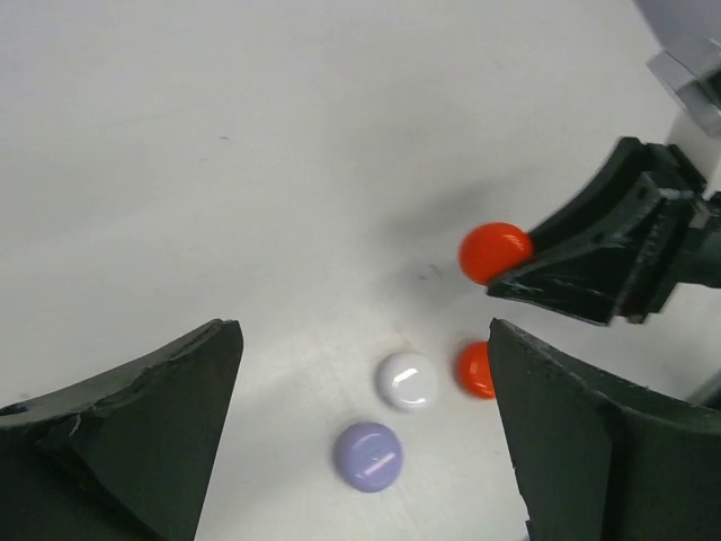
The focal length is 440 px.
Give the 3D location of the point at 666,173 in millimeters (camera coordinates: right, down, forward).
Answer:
(167, -56, 238)

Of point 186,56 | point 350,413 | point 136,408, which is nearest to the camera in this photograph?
point 136,408

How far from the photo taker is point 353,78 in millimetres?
429

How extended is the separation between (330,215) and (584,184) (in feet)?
0.98

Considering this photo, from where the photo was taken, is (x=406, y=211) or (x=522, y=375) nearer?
(x=522, y=375)

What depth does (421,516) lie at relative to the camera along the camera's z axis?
34.1 centimetres

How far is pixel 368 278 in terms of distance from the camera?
14.93 inches

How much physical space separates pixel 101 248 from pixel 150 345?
0.262 feet

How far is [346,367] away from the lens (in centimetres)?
35.3

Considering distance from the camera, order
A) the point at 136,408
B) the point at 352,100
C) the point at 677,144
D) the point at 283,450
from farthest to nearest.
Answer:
the point at 352,100, the point at 283,450, the point at 677,144, the point at 136,408

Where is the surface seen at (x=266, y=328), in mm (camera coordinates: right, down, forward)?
(-73, 41, 341)

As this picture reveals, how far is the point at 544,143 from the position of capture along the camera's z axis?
48.7 centimetres

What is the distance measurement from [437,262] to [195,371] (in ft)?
1.03

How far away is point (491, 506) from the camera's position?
1.183ft

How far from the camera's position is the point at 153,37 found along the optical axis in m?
0.38

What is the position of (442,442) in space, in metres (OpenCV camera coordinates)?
(0.067, 0.137, 0.361)

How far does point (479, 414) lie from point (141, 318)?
28.1cm

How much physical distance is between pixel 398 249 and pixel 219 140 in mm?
179

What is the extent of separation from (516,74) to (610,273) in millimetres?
331

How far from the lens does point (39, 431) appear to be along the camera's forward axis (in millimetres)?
60

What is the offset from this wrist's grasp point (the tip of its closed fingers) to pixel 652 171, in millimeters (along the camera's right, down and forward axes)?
(156, -73, 85)

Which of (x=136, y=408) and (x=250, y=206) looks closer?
(x=136, y=408)

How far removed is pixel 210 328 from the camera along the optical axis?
0.428 feet

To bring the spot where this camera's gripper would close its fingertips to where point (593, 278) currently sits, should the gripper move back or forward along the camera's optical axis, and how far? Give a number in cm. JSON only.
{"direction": "forward", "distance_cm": 12.2}

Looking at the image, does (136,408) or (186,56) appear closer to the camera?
(136,408)

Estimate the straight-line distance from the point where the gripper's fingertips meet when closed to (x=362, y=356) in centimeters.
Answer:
21.5

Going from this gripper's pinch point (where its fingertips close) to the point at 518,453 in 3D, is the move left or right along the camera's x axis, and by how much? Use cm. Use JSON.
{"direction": "right", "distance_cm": 4.3}
